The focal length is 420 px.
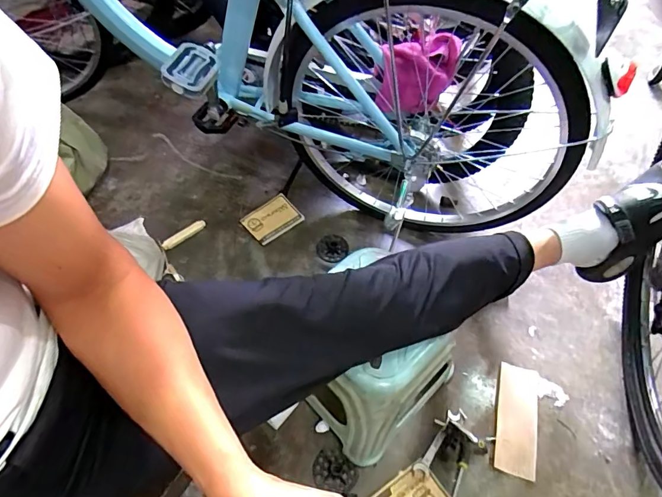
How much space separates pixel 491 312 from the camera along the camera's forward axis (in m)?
0.939

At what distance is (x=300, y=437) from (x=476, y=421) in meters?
0.332

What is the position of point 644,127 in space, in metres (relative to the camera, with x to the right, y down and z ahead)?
(1.008, -0.390, 1.357)

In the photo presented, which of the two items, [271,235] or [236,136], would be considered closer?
[271,235]

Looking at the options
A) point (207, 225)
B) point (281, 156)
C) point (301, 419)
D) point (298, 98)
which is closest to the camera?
point (301, 419)

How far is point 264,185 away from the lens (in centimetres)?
111.5

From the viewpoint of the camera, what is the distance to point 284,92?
83.1 cm

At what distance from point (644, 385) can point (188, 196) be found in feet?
3.514

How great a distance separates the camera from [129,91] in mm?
1337

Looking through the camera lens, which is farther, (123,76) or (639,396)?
(123,76)

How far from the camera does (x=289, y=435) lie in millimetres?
762

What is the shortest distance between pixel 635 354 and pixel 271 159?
958 mm

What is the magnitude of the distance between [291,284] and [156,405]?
0.743 ft

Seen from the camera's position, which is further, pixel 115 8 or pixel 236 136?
pixel 236 136

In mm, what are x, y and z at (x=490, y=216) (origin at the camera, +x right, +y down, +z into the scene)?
(352, -70, 933)

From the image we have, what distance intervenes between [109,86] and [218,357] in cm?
122.7

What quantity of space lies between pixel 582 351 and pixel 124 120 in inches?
51.37

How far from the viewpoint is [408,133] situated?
2.560 feet

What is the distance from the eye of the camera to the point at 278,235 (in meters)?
1.017

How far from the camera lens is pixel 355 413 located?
0.648m

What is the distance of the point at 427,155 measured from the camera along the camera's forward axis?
78.3 centimetres

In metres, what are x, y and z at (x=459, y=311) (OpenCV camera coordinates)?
(0.193, 0.094, 0.637)

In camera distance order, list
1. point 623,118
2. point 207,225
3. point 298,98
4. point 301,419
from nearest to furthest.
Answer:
point 301,419 → point 298,98 → point 207,225 → point 623,118
